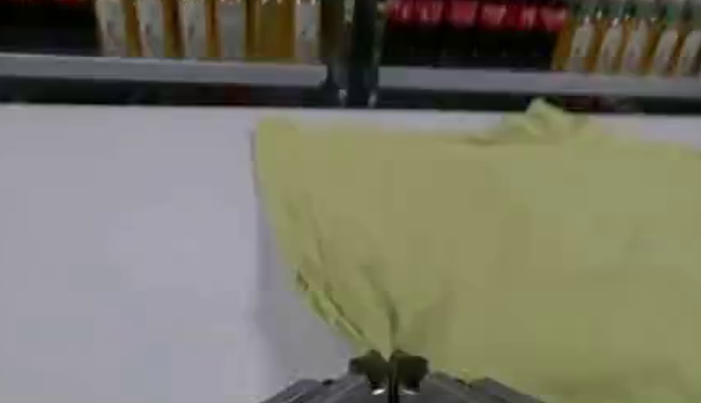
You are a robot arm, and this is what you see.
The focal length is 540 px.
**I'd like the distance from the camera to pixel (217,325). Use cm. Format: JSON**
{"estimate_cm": 28}

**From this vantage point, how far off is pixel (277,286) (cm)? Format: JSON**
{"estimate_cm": 32}

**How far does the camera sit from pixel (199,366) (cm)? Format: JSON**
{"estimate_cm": 25}

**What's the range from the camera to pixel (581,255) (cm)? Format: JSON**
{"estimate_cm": 37}

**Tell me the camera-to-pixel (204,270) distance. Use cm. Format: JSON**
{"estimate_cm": 33}

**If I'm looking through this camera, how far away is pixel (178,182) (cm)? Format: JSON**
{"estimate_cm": 43}

